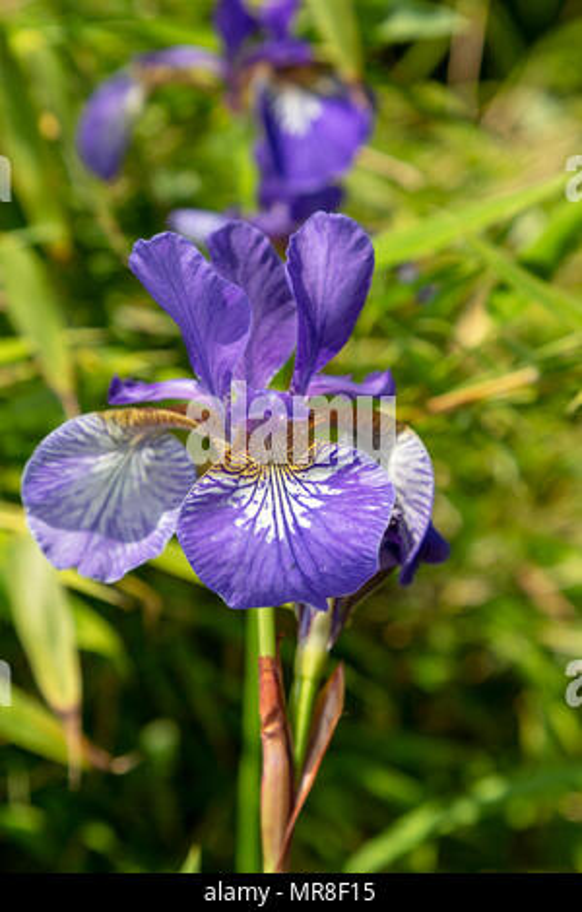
(1) Edge to edge, how wide is the purple iris flower at (241, 501)?
Solution: Around 75 mm.
(2) Which of the two, the brown bud sheath at (274, 765) or the green stem at (249, 763), is further from the camera?
Solution: The green stem.
